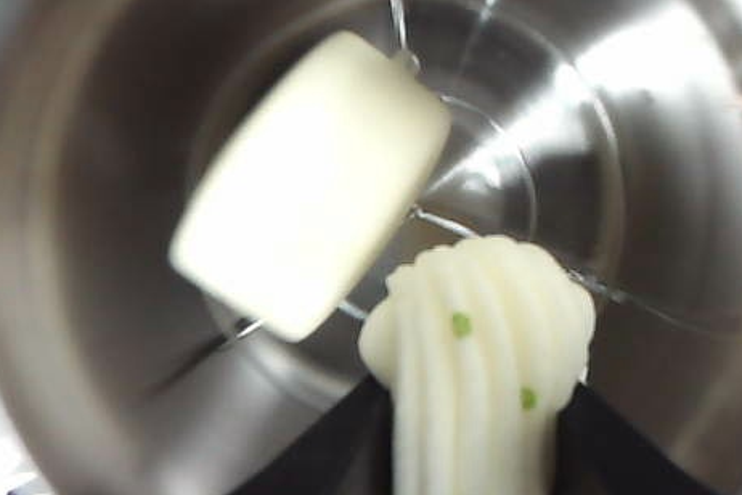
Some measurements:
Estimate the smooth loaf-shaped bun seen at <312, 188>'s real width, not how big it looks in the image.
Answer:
Approx. 4 cm
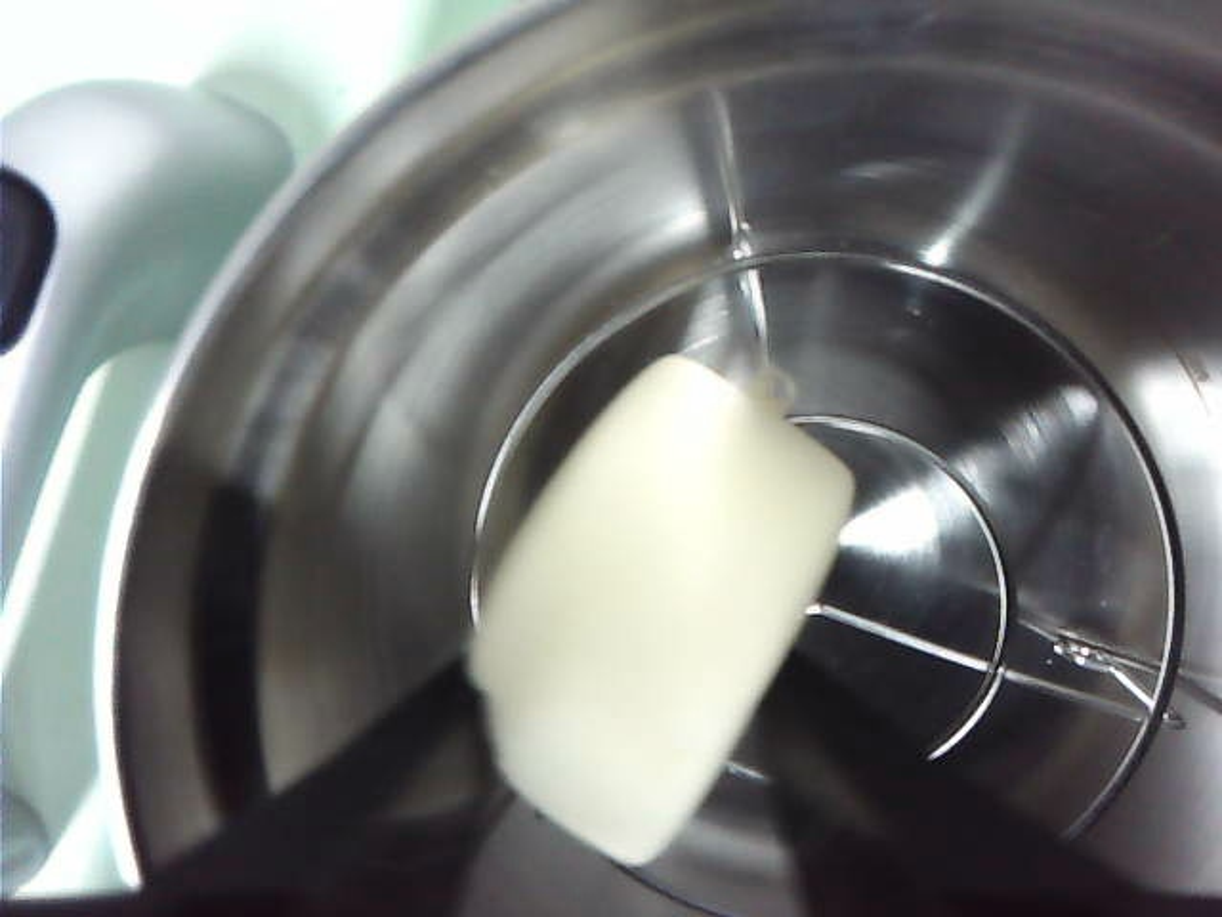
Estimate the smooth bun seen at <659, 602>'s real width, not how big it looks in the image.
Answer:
Approx. 4 cm
